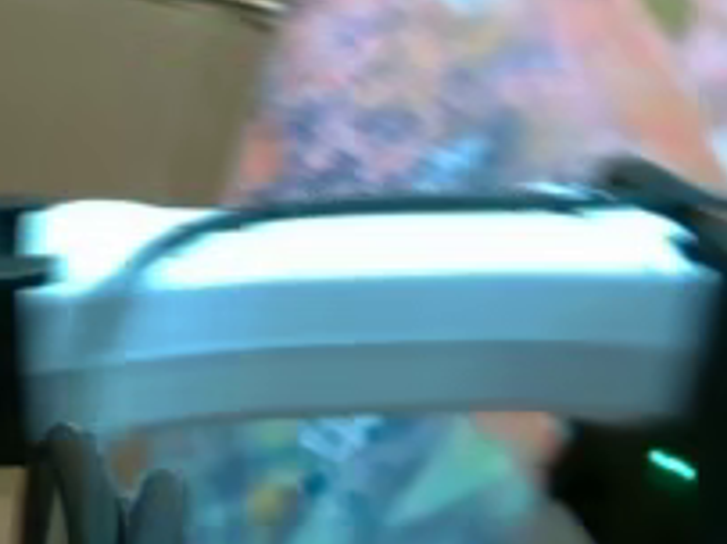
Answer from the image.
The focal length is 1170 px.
For point (675, 19) versus point (281, 241), closer to the camera is point (281, 241).
Point (721, 391) is at a depth of 13.5 inches.
The z-distance from the camera to point (574, 48) is 38.4 inches.
